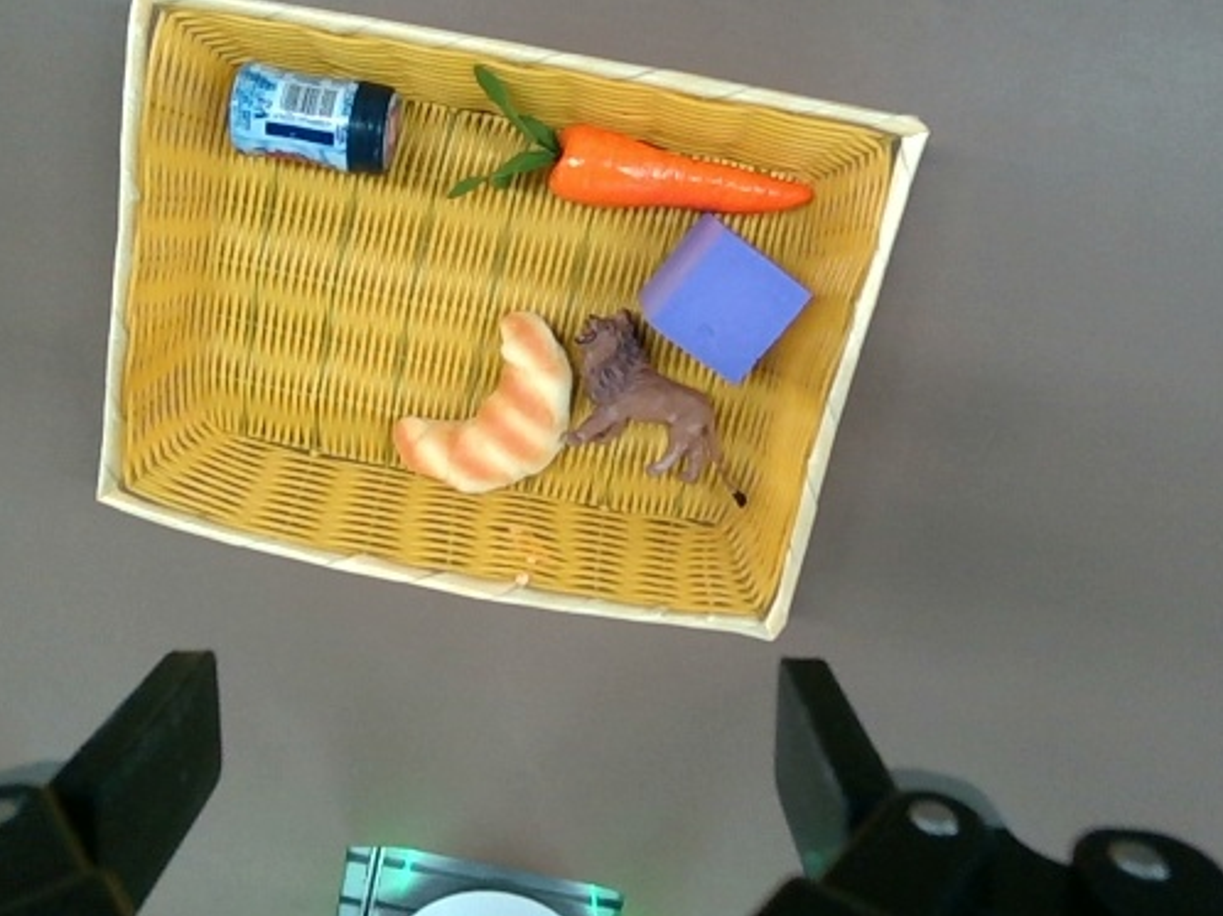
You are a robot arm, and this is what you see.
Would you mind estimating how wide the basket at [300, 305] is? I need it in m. 0.380
